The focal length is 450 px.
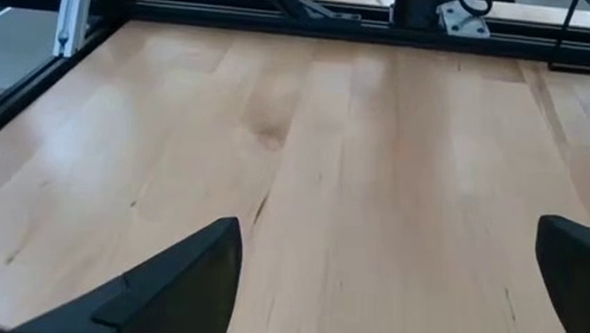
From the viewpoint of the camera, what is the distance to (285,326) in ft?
0.822

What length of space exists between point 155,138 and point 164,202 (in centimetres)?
7.9

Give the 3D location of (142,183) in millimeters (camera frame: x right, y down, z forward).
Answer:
(-109, 12, 342)

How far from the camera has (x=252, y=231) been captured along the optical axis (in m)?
0.304

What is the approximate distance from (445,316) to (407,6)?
370mm

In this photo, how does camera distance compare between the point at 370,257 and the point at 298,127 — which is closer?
the point at 370,257

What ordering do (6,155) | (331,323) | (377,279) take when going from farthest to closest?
(6,155), (377,279), (331,323)

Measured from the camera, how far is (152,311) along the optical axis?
7.0 cm

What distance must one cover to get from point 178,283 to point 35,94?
43.0cm

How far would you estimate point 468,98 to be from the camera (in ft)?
1.426

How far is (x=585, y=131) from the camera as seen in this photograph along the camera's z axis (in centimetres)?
39.0

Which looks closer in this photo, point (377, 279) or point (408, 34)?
point (377, 279)

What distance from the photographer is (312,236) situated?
0.300 metres

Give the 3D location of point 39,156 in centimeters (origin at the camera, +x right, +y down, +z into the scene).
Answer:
(-19.2, -0.7, 36.6)

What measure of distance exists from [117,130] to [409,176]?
0.794 feet

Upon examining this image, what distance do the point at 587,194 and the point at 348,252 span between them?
0.198 meters

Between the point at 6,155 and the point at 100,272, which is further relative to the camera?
the point at 6,155

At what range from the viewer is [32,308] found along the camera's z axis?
0.264m

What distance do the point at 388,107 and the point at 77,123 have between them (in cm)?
27.0

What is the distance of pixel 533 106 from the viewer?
0.421m

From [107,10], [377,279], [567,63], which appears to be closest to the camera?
[377,279]

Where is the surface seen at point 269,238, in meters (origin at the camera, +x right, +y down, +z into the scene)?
(-0.016, 0.047, 0.300)

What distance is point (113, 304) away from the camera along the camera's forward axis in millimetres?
70
